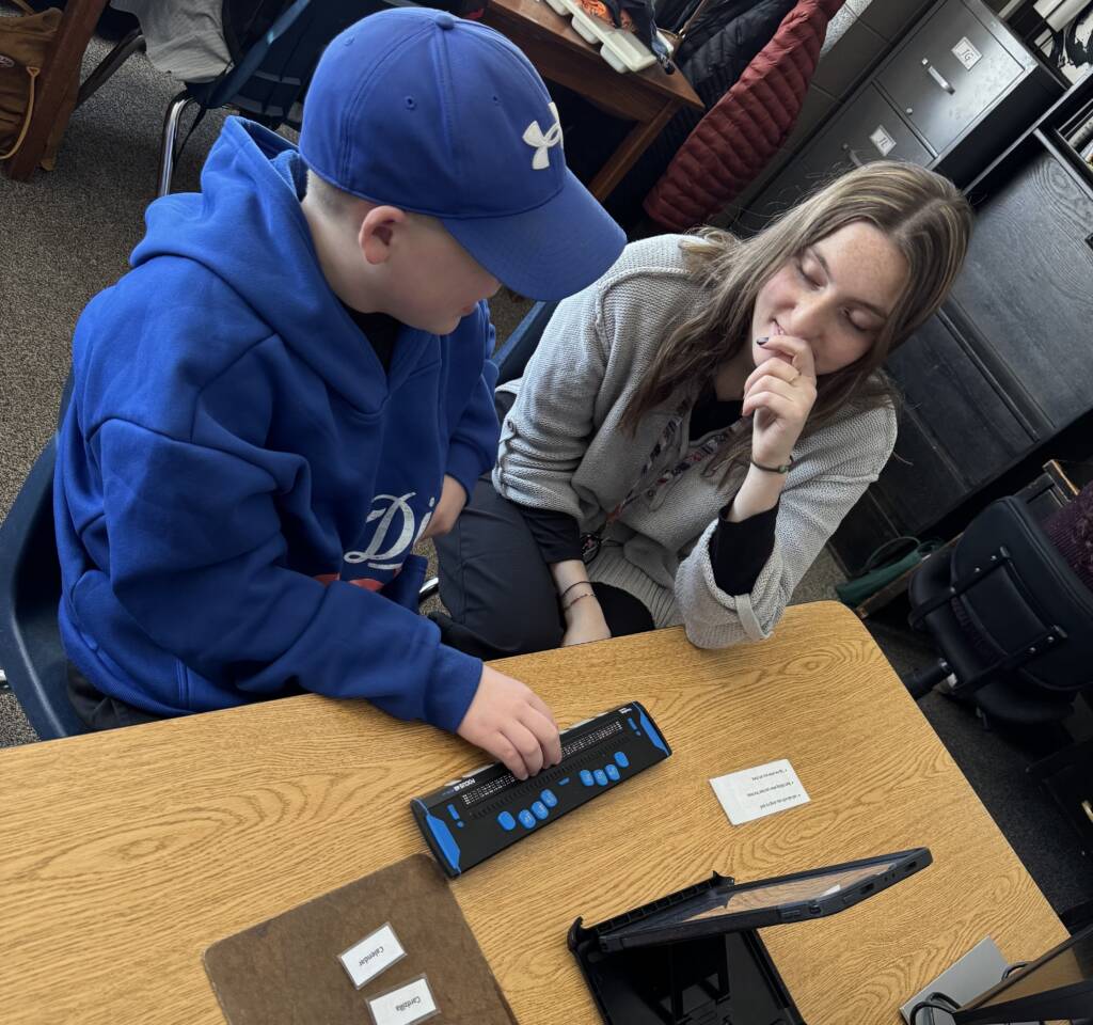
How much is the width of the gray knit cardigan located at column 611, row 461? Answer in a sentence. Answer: In reality, the gray knit cardigan located at column 611, row 461 is 0.41 m wide.
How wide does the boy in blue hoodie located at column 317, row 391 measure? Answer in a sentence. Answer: Measured across, the boy in blue hoodie located at column 317, row 391 comes to 0.34 m.
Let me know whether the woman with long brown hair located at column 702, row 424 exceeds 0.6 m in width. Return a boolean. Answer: false
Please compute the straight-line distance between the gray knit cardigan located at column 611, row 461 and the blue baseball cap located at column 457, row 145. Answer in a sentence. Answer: A string stretched from the gray knit cardigan located at column 611, row 461 to the blue baseball cap located at column 457, row 145 would measure 0.64 m.
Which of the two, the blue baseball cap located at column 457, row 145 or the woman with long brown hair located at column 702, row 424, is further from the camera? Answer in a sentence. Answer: In terms of distance to the camera, between the blue baseball cap located at column 457, row 145 and the woman with long brown hair located at column 702, row 424 the larger belongs to the woman with long brown hair.
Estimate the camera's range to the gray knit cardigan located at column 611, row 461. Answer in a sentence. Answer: Along the camera's viewing axis, the gray knit cardigan located at column 611, row 461 is 1.59 m out.
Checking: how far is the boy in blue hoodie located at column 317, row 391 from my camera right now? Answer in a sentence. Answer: The boy in blue hoodie located at column 317, row 391 appears at a camera distance of 1.09 m.
